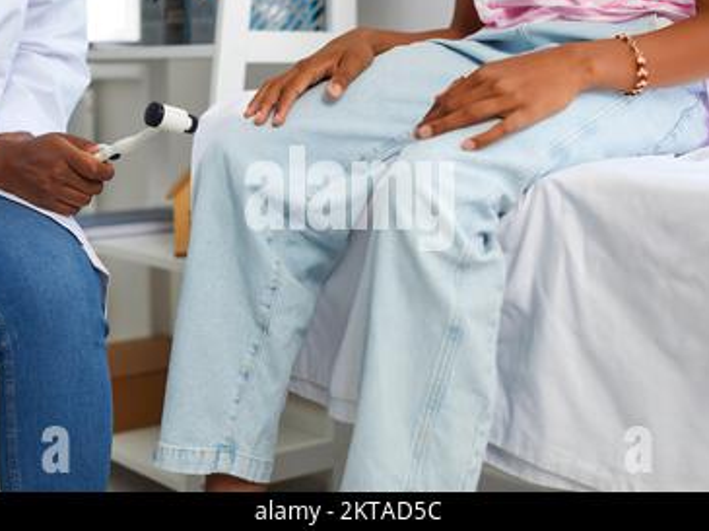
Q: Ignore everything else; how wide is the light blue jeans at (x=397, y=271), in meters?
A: About 0.412 m.
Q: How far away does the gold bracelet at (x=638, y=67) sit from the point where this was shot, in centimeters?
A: Maybe 172.8 cm.
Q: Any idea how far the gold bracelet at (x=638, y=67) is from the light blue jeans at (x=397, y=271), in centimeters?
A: They're about 35.4 cm apart.
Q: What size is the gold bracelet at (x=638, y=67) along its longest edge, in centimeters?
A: Looks like 6.1 cm.
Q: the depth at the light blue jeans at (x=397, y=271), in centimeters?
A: The depth is 161.1 cm.
